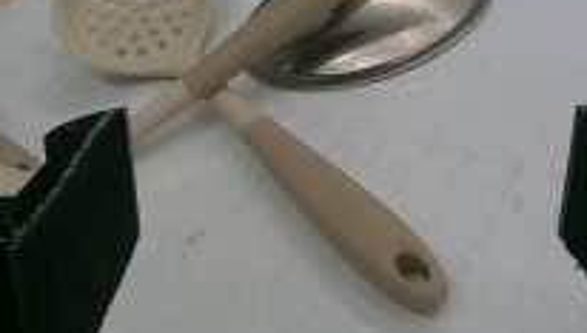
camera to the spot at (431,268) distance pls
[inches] 8 in.
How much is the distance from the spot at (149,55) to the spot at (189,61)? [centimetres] 4 cm.
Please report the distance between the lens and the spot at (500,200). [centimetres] 22 cm.
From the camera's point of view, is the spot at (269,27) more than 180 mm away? Yep.
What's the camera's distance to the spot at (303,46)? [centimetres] 32 cm.
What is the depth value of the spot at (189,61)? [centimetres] 35 cm.
